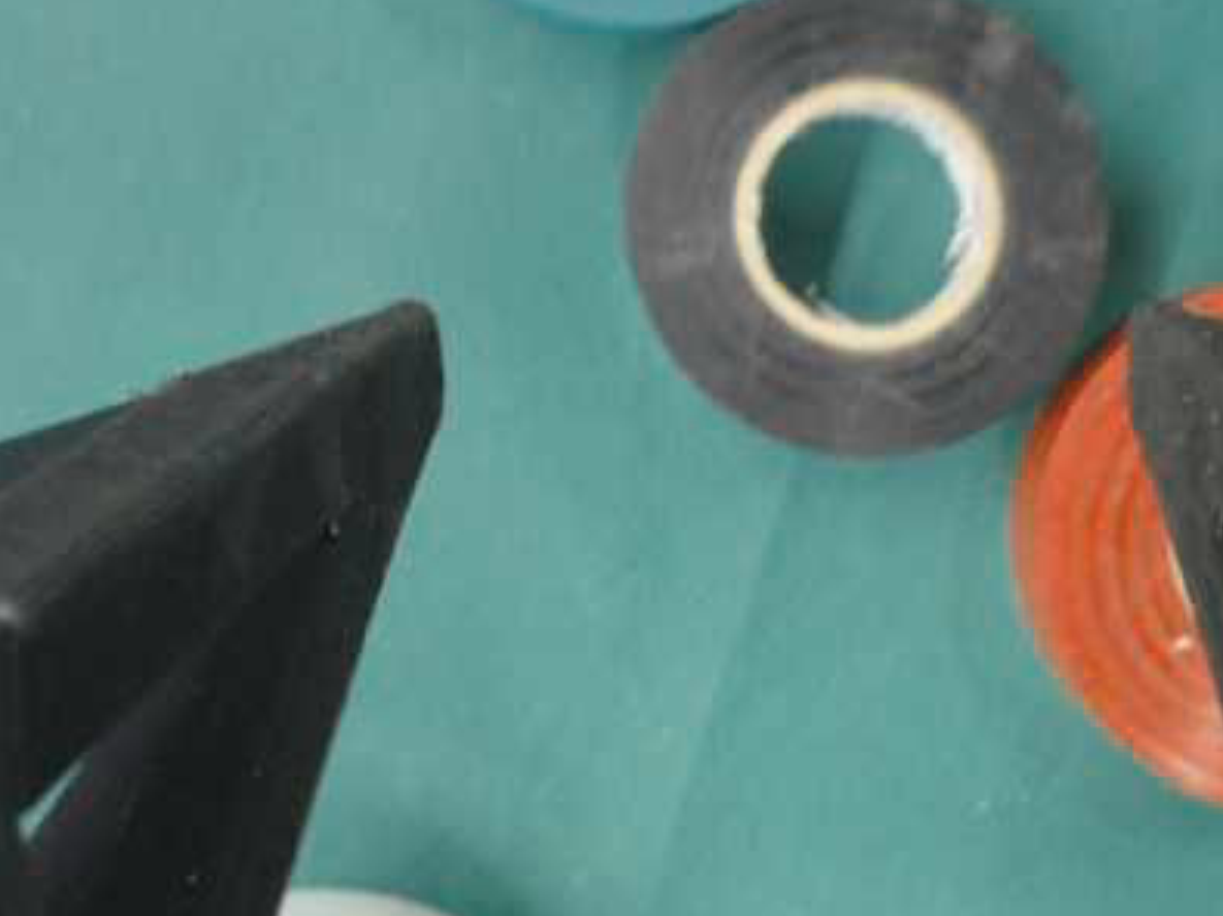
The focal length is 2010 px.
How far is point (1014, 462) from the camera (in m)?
0.286
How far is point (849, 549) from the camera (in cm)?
28.4
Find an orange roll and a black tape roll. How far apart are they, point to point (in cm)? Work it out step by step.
Orange roll: pixel (1100, 558), depth ≈ 26.8 cm
Black tape roll: pixel (685, 153), depth ≈ 26.5 cm
Difference across the image ≈ 7.7 cm
Depth difference = 26.8 − 26.5 = 0.3 cm
Straight-line distance = √(difference across the image² + depth difference²) = √(7.7² + 0.3²) = 7.7 cm
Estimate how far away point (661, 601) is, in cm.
28.1
